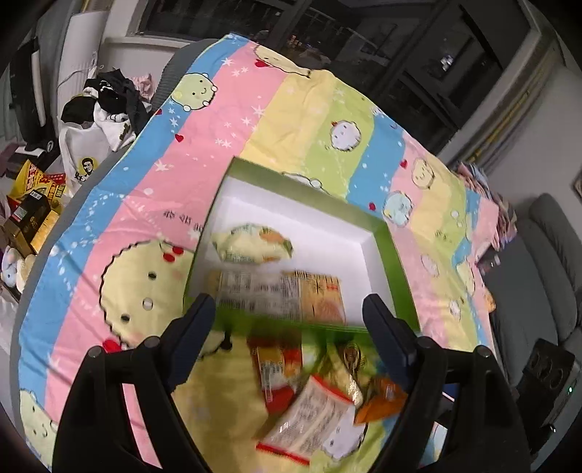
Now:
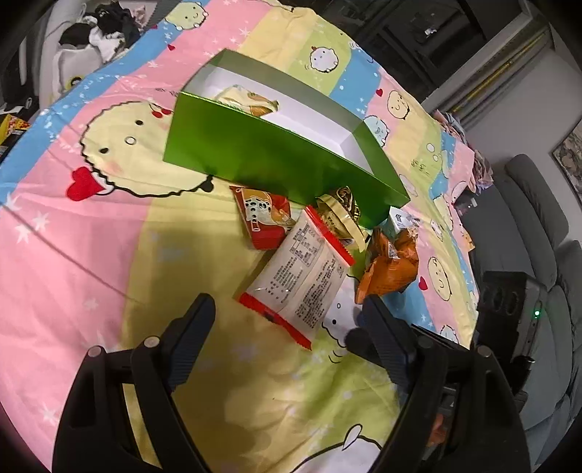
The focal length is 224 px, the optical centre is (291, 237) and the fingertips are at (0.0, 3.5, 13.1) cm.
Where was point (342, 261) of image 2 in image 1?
[342, 405]
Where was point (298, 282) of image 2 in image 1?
[302, 432]
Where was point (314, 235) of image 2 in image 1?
[318, 399]
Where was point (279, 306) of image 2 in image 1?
[285, 447]
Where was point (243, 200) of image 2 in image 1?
[259, 365]
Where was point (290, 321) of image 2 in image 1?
[294, 454]
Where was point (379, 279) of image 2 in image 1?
[375, 412]
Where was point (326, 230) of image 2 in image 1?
[330, 387]
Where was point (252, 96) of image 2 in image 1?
[265, 234]
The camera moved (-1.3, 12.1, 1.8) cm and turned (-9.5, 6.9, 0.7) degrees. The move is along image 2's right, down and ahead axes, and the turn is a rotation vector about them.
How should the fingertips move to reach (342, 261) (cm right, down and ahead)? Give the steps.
Match in image 1: (342, 405)
Lens distortion: too large to triangulate
Depth by eye ≈ 19.2 cm
Right of the camera = (x - centre x) * depth / focal length = (342 - 291) * 19.2 / 224 = 4.4 cm
Down from the camera = (y - centre y) * depth / focal length = (261 - 237) * 19.2 / 224 = 2.1 cm
Offset = (right, down, depth) - fingertips = (4.4, 2.1, 19.2) - (0.0, 3.5, 13.1) = (4.4, -1.4, 6.1) cm
Between the fingers? no
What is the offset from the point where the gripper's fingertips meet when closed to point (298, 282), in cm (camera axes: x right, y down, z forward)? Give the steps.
Match in image 1: (302, 432)
Lens distortion: too large to triangulate
Depth by eye ≈ 15.6 cm
Right of the camera = (x - centre x) * depth / focal length = (298 - 291) * 15.6 / 224 = 0.5 cm
Down from the camera = (y - centre y) * depth / focal length = (282 - 237) * 15.6 / 224 = 3.1 cm
Offset = (right, down, depth) - fingertips = (0.5, 3.1, 15.6) - (0.0, 3.5, 13.1) = (0.5, -0.4, 2.5) cm
Between the fingers? no
